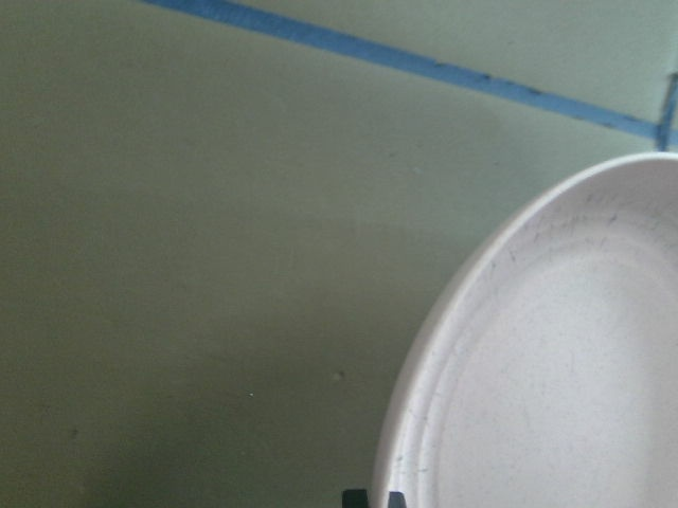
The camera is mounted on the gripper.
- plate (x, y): (552, 372)
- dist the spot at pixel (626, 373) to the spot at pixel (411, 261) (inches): 4.4
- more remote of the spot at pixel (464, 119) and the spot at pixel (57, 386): spot at pixel (464, 119)
